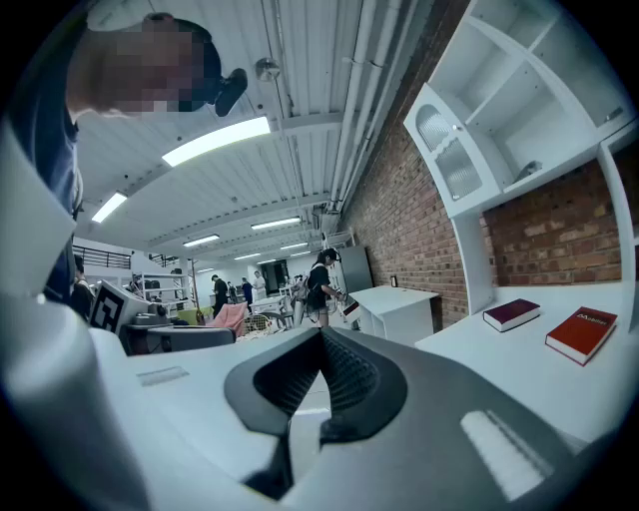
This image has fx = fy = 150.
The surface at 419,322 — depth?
The depth is 105.2 centimetres.

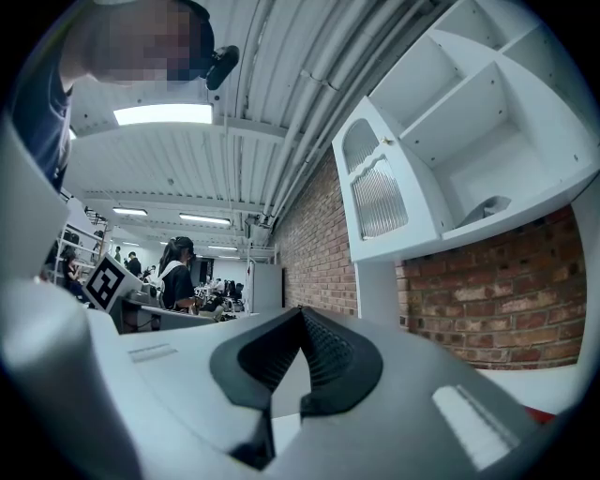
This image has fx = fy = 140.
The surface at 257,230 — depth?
The depth is 370.8 centimetres.

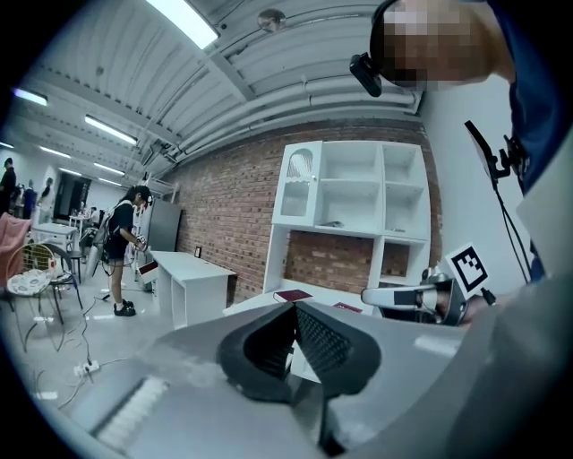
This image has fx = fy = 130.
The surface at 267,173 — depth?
The depth is 139.4 centimetres.

